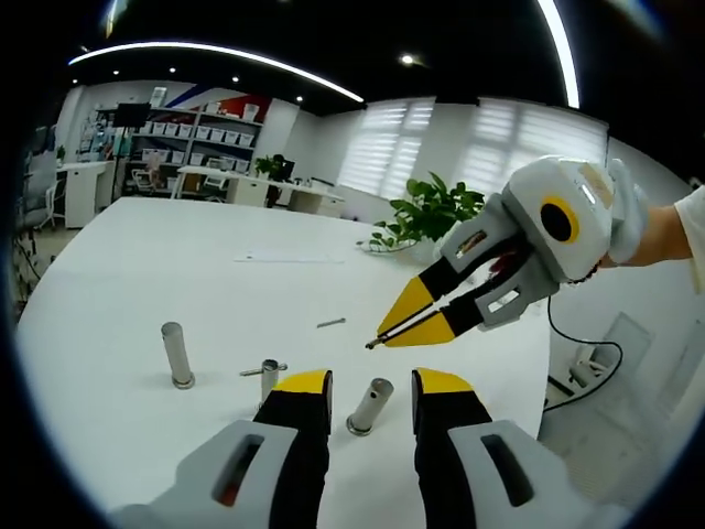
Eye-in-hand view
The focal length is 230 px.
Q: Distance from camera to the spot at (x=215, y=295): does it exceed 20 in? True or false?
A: False.
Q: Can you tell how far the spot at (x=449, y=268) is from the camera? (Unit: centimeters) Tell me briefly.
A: The distance from the camera to the spot at (x=449, y=268) is 14.5 cm.
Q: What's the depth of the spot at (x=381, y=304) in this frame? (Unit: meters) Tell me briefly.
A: From the viewpoint of this photo, the spot at (x=381, y=304) is 0.461 m away.
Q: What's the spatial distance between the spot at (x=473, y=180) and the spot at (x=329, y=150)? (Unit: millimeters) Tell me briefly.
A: The spot at (x=473, y=180) and the spot at (x=329, y=150) sit about 3513 mm from each other.
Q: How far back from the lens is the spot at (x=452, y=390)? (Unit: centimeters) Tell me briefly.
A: Along the camera's viewing axis, the spot at (x=452, y=390) is 8.1 cm out.
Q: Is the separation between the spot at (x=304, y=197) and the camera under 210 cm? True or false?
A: False.
